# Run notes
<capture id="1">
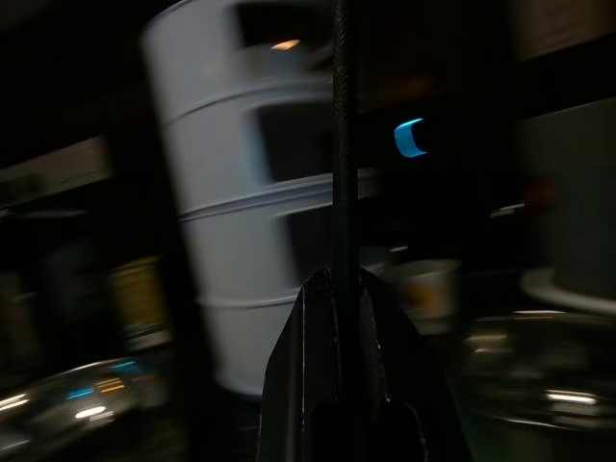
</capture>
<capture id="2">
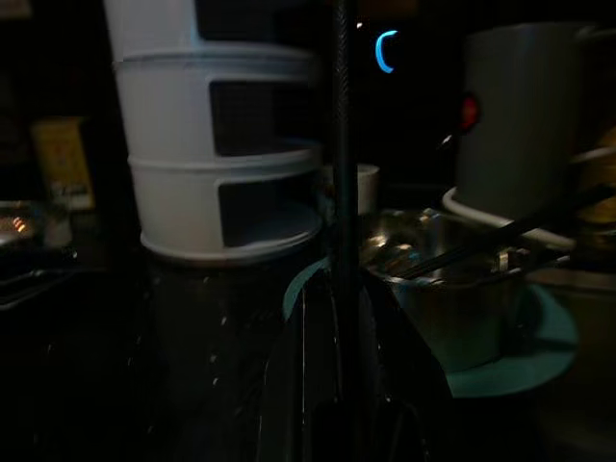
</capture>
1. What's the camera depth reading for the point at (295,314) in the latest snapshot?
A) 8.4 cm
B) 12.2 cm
A
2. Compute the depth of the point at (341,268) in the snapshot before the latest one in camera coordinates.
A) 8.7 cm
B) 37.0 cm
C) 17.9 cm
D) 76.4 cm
A
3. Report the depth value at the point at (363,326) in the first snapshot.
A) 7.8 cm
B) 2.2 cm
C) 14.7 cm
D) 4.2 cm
A
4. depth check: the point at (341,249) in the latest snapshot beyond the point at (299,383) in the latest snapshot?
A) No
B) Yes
B
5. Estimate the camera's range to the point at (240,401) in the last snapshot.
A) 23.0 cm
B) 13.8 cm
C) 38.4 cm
A
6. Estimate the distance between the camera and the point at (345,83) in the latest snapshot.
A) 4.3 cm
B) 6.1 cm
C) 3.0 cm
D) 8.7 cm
D
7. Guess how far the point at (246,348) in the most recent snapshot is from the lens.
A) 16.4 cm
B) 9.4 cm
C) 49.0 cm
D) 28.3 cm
D
